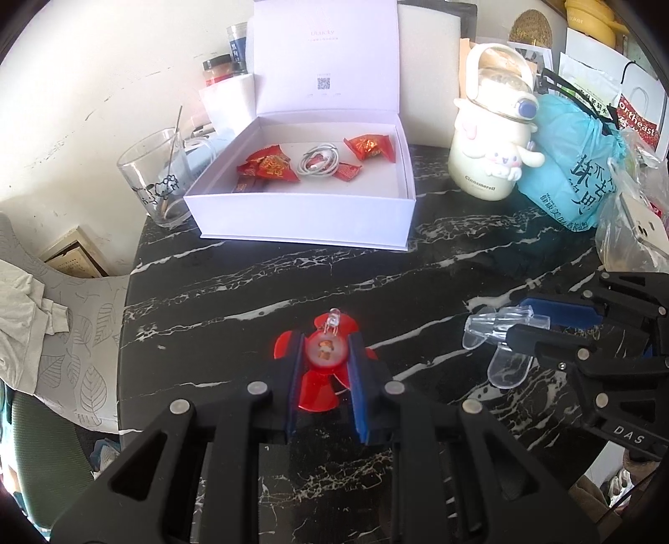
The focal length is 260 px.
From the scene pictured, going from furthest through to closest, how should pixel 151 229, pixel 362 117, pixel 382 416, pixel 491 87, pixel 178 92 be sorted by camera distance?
pixel 178 92 > pixel 362 117 > pixel 151 229 > pixel 491 87 > pixel 382 416

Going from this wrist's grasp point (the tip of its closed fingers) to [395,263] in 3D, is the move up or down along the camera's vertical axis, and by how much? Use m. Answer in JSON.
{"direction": "up", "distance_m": 0.040}

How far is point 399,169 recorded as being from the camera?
29.5 cm

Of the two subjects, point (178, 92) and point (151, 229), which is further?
point (178, 92)

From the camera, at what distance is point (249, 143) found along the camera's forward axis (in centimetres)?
33.5

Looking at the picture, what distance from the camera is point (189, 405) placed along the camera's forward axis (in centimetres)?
6.1

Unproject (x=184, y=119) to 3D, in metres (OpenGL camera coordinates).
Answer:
(-0.325, 0.342, -0.450)

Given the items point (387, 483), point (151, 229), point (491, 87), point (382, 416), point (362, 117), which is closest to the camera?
point (382, 416)

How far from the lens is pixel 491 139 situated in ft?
0.66

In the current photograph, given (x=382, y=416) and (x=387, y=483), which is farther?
(x=387, y=483)

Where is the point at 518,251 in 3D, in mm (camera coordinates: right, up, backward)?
(211, 19, -223)

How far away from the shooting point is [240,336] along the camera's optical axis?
0.19 meters

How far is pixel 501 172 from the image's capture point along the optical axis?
210 millimetres

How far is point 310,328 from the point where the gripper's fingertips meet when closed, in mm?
66

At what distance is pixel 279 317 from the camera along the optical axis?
0.664 ft

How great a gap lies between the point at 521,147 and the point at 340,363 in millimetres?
270

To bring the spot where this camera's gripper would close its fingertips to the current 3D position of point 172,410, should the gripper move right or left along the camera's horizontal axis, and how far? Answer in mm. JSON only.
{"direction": "left", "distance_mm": 45}

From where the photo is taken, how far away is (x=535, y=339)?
9.4 cm

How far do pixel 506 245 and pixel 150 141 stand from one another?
447 mm

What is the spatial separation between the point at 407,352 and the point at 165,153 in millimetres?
301

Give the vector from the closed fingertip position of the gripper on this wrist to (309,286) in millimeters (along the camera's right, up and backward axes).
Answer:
(-14, 19, -88)

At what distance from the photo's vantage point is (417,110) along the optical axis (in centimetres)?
32.1

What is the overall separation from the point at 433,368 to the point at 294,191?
24.3 cm

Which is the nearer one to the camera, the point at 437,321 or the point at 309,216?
the point at 437,321

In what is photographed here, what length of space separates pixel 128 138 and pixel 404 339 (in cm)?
68.7

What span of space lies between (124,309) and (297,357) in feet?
0.80

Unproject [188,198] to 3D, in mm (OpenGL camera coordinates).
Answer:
(-136, 70, -222)
